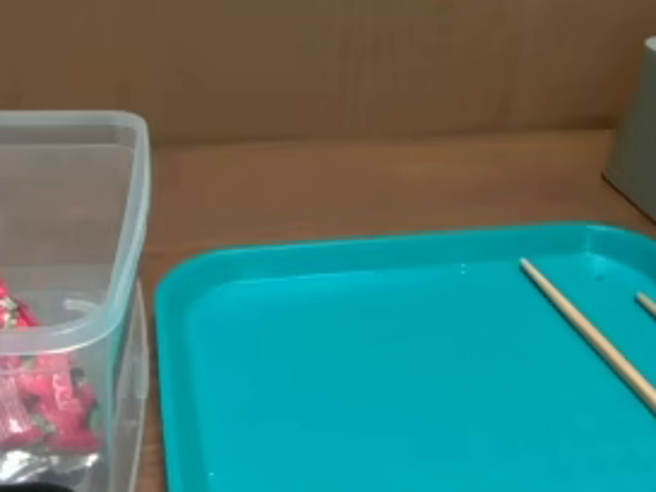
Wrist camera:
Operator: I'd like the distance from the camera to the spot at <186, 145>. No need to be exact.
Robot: The camera is separated from the spot at <186, 145> by 60 centimetres.
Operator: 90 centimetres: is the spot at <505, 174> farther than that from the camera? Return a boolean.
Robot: False
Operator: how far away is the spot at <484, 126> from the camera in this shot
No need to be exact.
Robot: The spot at <484, 126> appears at a camera distance of 65 centimetres.
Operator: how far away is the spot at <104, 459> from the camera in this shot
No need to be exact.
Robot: The spot at <104, 459> sits 25 centimetres from the camera.
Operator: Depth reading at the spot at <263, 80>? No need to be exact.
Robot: The range from the camera to the spot at <263, 80> is 59 centimetres.
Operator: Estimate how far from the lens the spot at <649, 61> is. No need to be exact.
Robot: The distance from the camera to the spot at <649, 61> comes out to 53 centimetres.
